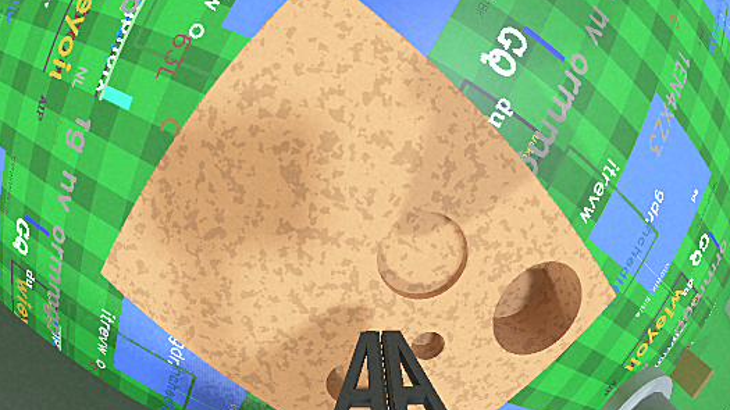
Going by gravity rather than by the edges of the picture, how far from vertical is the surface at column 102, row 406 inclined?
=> ~0°.
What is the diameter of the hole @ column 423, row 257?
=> ~0.03 meters.
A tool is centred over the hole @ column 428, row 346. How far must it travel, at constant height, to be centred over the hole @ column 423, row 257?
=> ~0.04 meters.
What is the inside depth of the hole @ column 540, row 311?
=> ~0.03 meters.
